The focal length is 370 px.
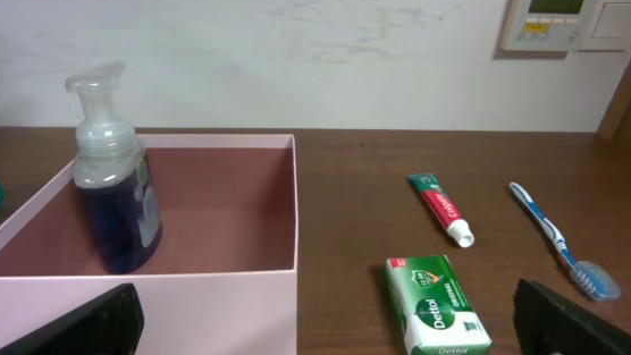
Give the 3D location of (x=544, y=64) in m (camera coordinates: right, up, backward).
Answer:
(0.380, 0.189, -0.599)

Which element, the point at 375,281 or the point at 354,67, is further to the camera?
the point at 354,67

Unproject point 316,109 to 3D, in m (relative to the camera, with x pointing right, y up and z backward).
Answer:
(0.001, 0.114, -0.616)

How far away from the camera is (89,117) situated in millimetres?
273

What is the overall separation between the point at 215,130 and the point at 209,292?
434mm

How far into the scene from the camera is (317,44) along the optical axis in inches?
22.06

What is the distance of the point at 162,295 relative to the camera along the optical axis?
0.21 meters

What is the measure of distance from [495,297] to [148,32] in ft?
1.83

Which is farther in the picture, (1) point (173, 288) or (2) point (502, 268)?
(2) point (502, 268)

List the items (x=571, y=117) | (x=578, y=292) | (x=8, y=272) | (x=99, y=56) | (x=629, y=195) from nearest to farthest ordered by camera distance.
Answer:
(x=8, y=272)
(x=578, y=292)
(x=629, y=195)
(x=99, y=56)
(x=571, y=117)

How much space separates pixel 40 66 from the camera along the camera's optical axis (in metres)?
0.55

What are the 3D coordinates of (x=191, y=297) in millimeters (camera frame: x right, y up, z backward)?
(-73, -70, -217)

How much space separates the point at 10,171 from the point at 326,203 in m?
0.41

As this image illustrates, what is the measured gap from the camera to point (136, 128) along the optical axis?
612mm

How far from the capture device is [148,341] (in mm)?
237

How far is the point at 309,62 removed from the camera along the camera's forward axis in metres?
0.57

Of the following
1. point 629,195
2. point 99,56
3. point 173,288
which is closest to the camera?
point 173,288

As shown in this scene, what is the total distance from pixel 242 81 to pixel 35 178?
30.8 cm

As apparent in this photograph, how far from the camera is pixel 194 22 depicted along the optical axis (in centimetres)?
53.4

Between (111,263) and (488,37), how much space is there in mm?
596

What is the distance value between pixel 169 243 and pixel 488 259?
31.5 centimetres

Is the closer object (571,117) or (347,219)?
(347,219)

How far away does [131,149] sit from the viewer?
0.974 ft
